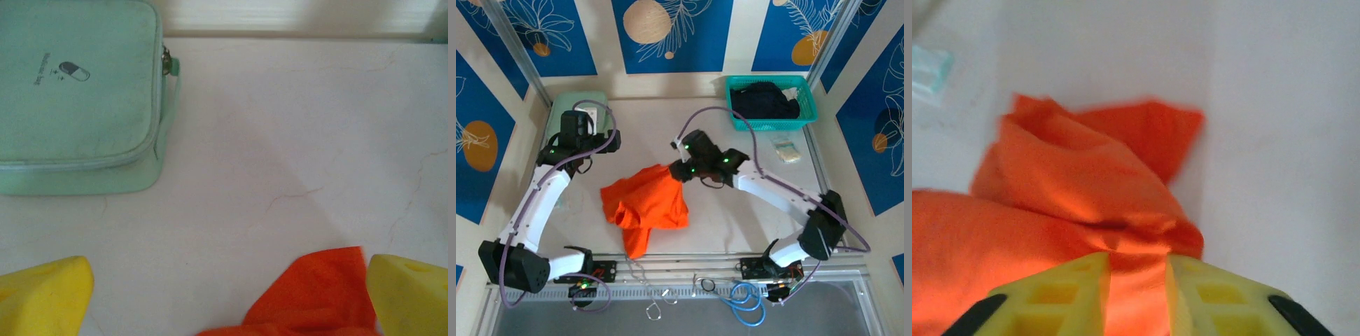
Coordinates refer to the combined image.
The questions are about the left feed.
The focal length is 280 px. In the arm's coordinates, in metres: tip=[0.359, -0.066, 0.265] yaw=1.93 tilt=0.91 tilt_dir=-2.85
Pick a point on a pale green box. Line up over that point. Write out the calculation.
Pale green box: pixel (77, 91)
Where the gripper would land: (210, 293)
Error right in the picture ≈ -0.159 m
Error up in the picture ≈ 0.208 m
Picture right, in the arm's axes = (cos(yaw), sin(yaw)) = (cos(1.93), sin(1.93)) = (-0.352, 0.936)
Picture up, in the arm's axes = (-sin(yaw), cos(yaw)) = (-0.936, -0.352)
Move = error right × picture right + error up × picture up = -0.159 × (-0.352, 0.936) + 0.208 × (-0.936, -0.352) = (-0.139, -0.222) m
New position = tip + move = (0.359, -0.066) + (-0.139, -0.222) = (0.220, -0.288) m
Length of the move = √((-0.139)² + (-0.222)²) = 0.262 m
Lined up before moving (within 0.02 m)? 0.262 ≥ 0.02, so no
